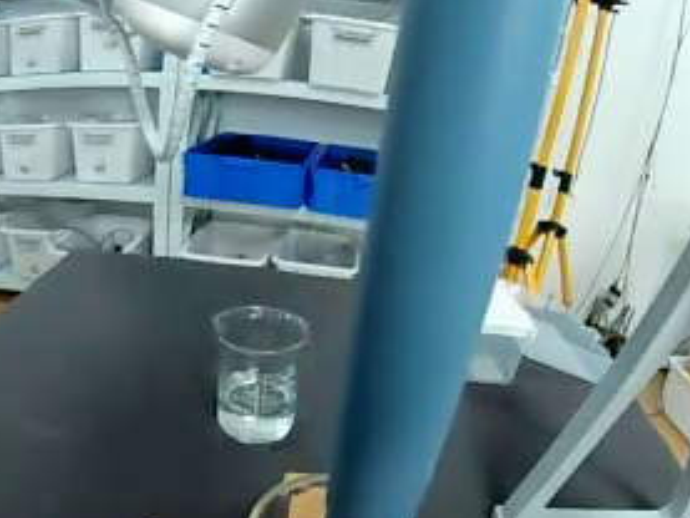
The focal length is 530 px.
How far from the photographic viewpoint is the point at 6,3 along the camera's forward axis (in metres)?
1.879

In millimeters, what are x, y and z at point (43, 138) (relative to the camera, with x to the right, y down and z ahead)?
(-1113, -500, 1711)

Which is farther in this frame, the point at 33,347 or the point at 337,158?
the point at 337,158

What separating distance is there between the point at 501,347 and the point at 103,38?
1.760m

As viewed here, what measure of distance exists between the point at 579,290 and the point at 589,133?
792 mm

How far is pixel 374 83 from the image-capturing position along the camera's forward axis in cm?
159.9

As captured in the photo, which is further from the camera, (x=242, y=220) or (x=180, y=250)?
(x=242, y=220)

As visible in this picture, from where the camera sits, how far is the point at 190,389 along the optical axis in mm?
408

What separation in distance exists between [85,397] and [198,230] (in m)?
1.743

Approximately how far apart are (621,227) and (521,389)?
7.299ft

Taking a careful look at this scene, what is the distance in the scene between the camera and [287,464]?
1.126 feet

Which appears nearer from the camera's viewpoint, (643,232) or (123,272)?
(123,272)

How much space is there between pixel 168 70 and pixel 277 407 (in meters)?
1.588

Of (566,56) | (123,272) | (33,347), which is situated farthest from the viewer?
(566,56)

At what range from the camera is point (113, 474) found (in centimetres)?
30.5

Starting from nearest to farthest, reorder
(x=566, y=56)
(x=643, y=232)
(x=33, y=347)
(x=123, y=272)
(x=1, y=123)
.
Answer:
1. (x=33, y=347)
2. (x=123, y=272)
3. (x=566, y=56)
4. (x=1, y=123)
5. (x=643, y=232)

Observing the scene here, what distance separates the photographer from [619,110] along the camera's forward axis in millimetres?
2146

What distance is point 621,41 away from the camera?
203.1 cm

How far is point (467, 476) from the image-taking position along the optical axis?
0.355 m

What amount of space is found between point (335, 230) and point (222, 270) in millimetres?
1548

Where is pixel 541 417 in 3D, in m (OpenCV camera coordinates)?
(0.180, 0.139, 0.439)

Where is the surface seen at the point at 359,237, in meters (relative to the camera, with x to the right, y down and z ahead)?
(0.061, -0.089, 2.188)

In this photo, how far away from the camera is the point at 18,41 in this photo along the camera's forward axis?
1613 mm
